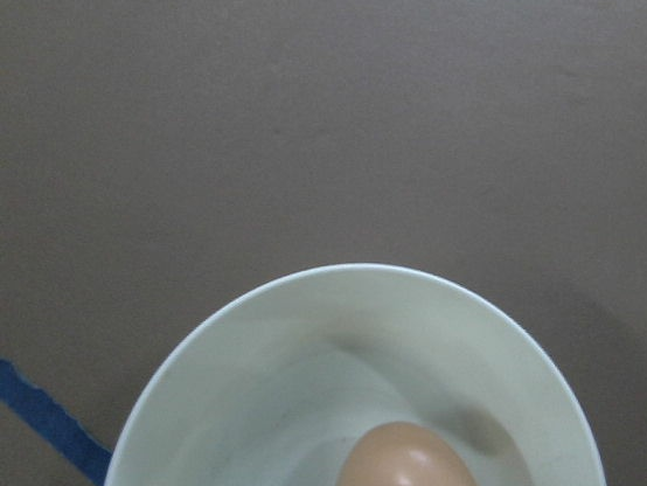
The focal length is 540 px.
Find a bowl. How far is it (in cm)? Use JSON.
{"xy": [350, 358], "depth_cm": 18.1}
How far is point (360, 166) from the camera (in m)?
0.203
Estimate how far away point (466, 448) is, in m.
0.178
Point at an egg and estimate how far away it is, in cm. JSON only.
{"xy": [408, 481], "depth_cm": 14.8}
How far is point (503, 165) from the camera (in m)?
0.211
